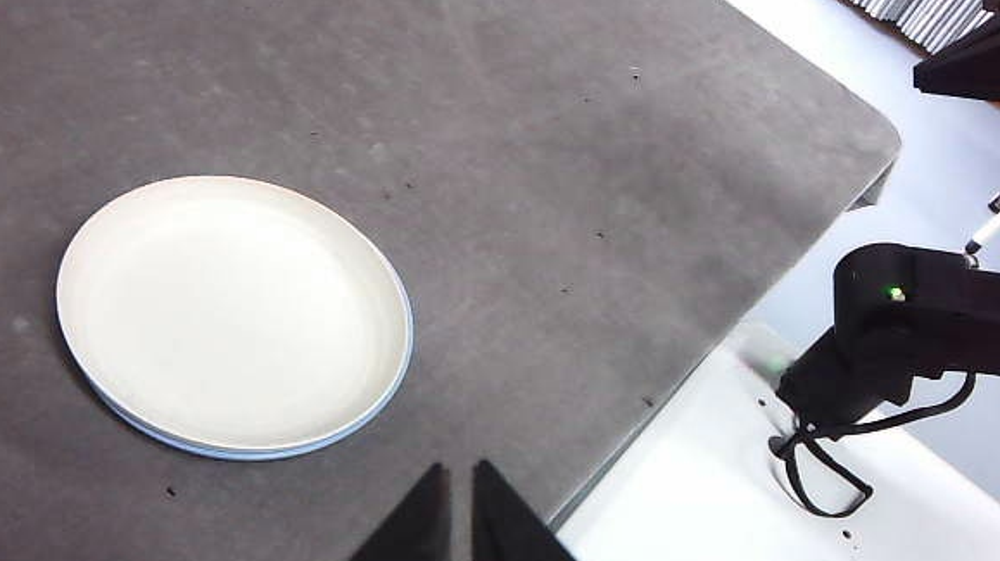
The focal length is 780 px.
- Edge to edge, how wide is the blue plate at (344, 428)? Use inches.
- 8.2in.
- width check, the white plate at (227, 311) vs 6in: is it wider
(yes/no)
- Yes.
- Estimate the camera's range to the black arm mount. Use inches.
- 19.8in.
